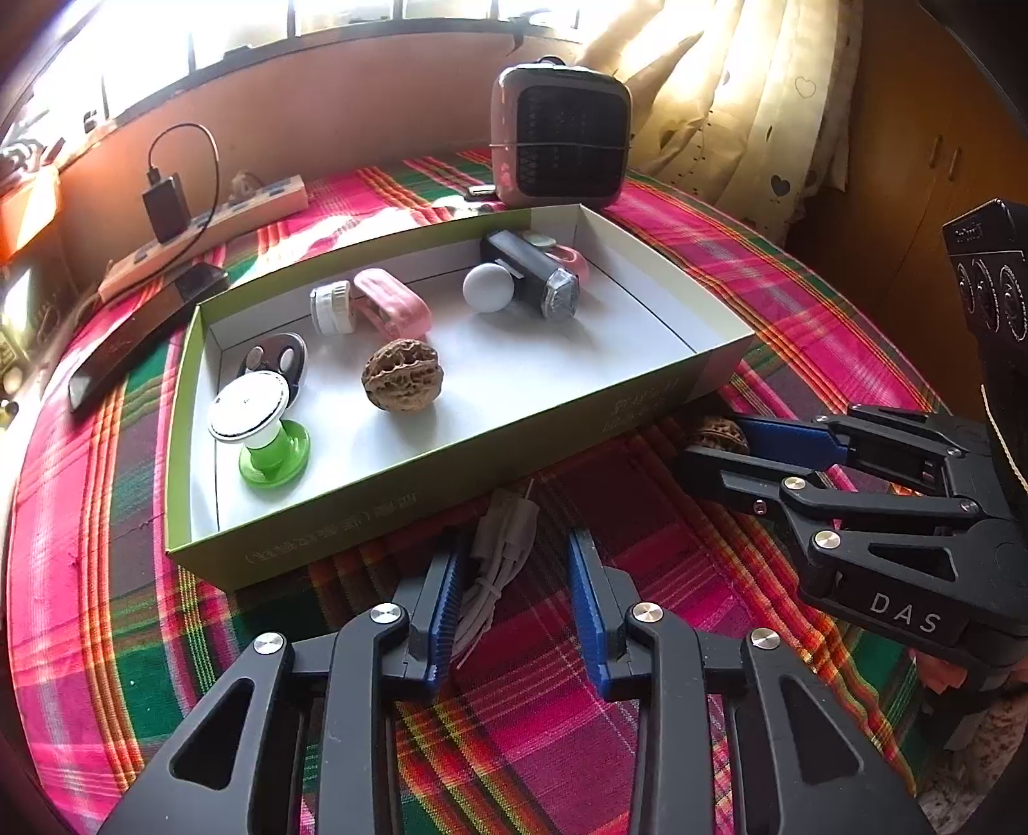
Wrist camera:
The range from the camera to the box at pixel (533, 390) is 17.1 centimetres.
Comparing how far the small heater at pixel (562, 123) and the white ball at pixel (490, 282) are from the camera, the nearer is the white ball.
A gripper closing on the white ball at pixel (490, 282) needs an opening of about 2.6 centimetres.
